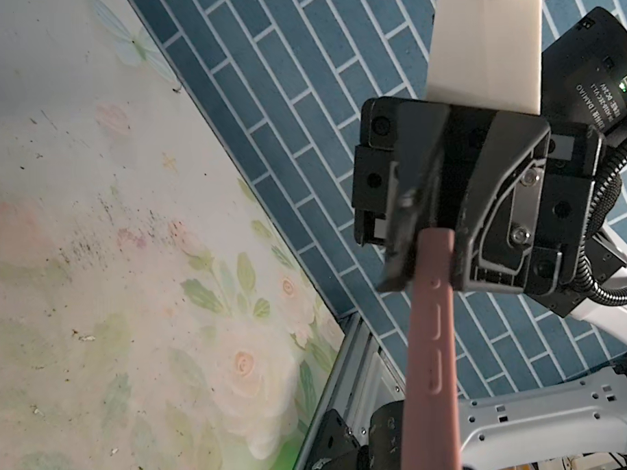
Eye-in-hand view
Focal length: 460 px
A string stretched from point column 153, row 218 to point column 163, row 89 would measure 18.6 cm.
Between point column 580, row 427 and point column 584, row 297, the nearer to the camera turns out to be point column 584, row 297.
As far as I can tell, point column 438, row 68 is 15.8 cm from the camera.
The distance from the camera to point column 51, row 160 is 44.2 cm.
Seen from the camera, of point column 163, row 89 and point column 153, row 218 the further one is point column 163, row 89.
Looking through the camera, point column 621, row 434 is about 36.2 cm away.
